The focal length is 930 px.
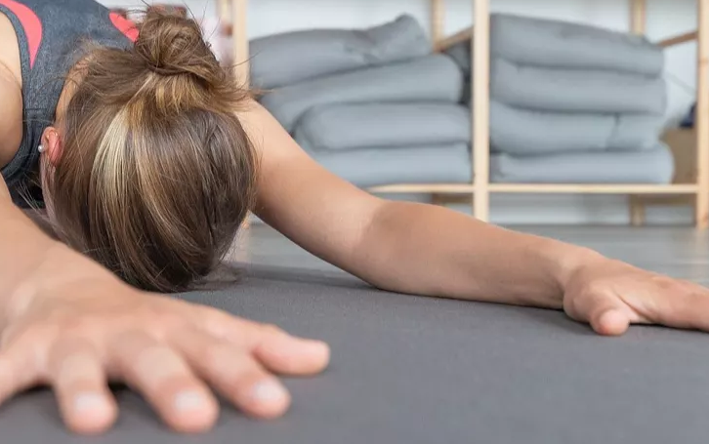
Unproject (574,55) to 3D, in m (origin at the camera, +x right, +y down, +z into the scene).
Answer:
(0.64, -0.49, 2.79)

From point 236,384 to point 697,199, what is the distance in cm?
270

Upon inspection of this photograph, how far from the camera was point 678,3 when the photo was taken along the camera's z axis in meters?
3.31

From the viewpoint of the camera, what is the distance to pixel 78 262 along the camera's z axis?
1.73 ft

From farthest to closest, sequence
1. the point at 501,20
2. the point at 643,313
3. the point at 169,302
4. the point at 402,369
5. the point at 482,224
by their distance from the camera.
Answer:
the point at 501,20, the point at 482,224, the point at 643,313, the point at 402,369, the point at 169,302

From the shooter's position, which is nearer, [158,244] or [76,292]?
[76,292]

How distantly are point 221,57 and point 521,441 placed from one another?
0.74 metres

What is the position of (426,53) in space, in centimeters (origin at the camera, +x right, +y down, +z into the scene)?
(21, -50, 278)

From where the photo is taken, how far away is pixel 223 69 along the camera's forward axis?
2.87 ft

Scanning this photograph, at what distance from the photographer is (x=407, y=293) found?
956 millimetres

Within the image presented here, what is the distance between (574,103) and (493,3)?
0.55 metres

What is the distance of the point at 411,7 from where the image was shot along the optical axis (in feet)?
10.0

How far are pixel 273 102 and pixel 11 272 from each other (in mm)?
2088

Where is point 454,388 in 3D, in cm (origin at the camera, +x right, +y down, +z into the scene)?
(6, 9, 53)

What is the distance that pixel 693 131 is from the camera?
3.06m

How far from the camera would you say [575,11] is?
3.20 m

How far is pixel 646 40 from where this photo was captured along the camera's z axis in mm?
2914

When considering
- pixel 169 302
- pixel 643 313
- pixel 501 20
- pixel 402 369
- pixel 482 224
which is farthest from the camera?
pixel 501 20

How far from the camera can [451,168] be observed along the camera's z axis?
268 centimetres

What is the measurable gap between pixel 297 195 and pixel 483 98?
182 cm

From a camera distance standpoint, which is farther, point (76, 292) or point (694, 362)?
point (694, 362)

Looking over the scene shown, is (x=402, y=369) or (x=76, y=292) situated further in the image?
(x=402, y=369)

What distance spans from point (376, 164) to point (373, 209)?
168 cm
